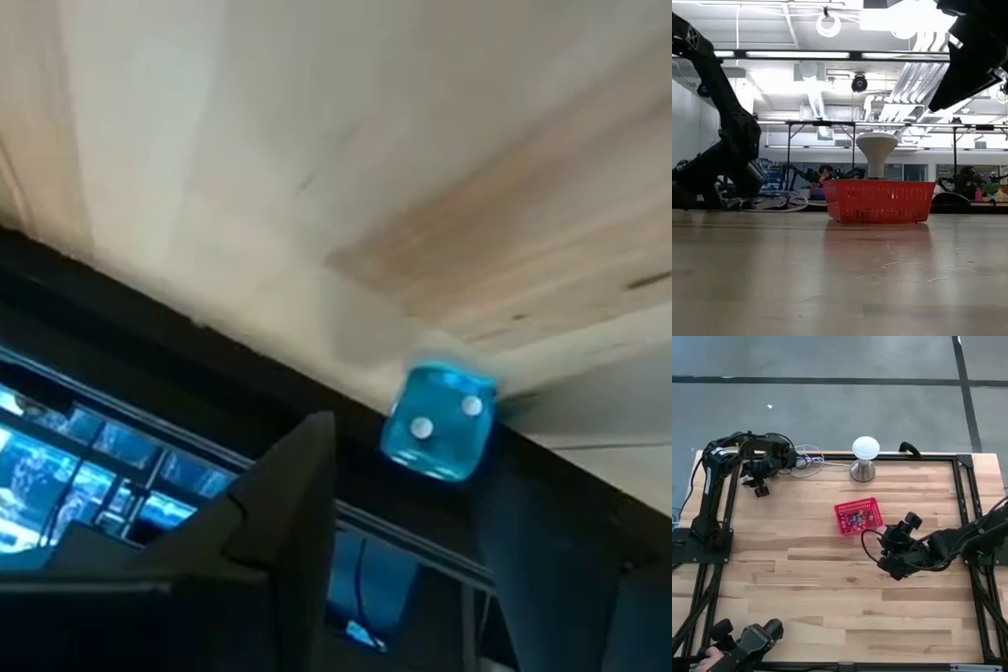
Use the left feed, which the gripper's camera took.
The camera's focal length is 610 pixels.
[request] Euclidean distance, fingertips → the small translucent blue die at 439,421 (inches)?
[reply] ~0.9 in
